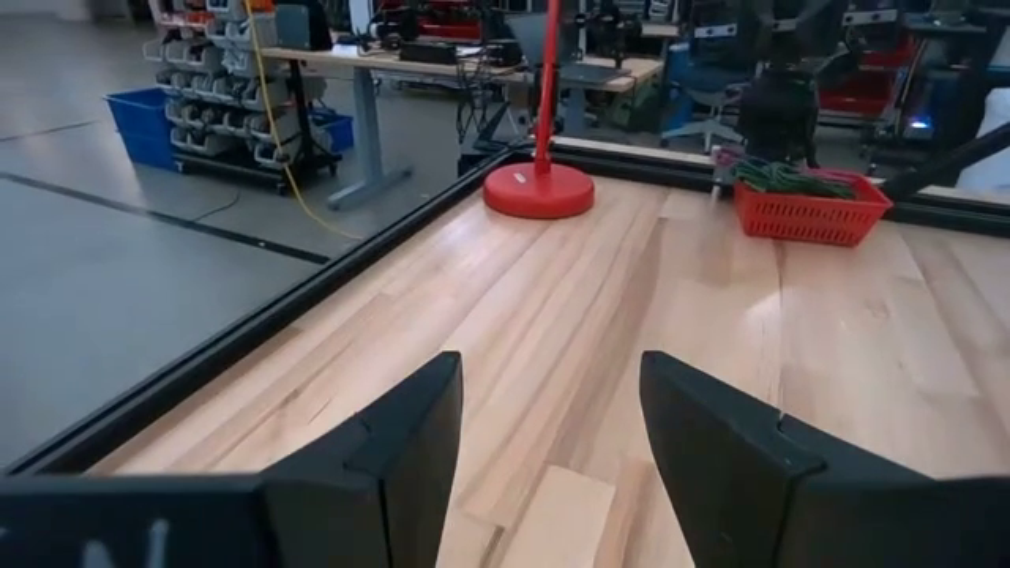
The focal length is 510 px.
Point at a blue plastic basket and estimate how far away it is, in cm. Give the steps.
Location: (138, 104)
Edge pixels: (134, 92), (147, 165)
Apparent size = √((147 − 134)² + (165 − 92)²) = 74 px
True size ≈ 44.9 cm
Depth = focal length × true size / apparent size = 510 × 44.9 / 74 = 309.4 cm
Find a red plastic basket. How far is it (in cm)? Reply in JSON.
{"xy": [797, 218], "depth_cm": 57.3}
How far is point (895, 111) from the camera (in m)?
3.273
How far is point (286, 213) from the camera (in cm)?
274.4
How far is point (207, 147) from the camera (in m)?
3.049
